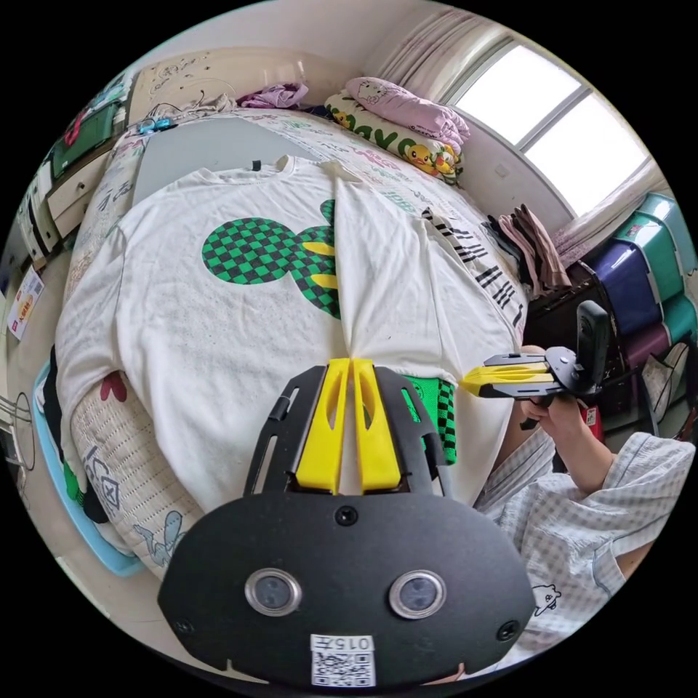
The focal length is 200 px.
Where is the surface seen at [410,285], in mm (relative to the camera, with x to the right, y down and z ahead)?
(80, -94, 260)

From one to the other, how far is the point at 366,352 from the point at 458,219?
0.72 m

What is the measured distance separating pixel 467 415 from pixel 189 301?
1.081ft

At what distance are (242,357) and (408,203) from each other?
1.773 feet

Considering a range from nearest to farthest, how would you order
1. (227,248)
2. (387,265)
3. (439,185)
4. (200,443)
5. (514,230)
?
1. (200,443)
2. (227,248)
3. (387,265)
4. (514,230)
5. (439,185)

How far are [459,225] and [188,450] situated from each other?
73.3cm

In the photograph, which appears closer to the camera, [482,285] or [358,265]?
[358,265]

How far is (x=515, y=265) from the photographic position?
24.38 inches

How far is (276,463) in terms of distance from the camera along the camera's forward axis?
0.209 feet

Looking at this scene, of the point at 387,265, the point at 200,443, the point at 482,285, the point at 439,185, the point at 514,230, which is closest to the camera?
the point at 200,443

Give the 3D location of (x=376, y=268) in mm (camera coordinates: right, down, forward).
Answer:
(32, -109, 242)

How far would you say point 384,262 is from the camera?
0.25 metres

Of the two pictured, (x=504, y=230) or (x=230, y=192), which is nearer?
(x=230, y=192)

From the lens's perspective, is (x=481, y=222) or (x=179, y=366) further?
(x=481, y=222)

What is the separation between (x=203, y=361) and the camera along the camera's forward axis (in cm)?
13.8

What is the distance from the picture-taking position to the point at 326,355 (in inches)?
7.15

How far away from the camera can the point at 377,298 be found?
0.22 metres

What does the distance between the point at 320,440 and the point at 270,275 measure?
0.18 metres

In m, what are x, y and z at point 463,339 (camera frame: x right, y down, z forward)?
(0.165, -0.022, 0.273)

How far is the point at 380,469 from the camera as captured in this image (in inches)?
2.49

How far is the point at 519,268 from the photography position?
0.62m

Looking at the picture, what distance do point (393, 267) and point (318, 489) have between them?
265 millimetres

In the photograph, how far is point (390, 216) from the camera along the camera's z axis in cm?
31.7
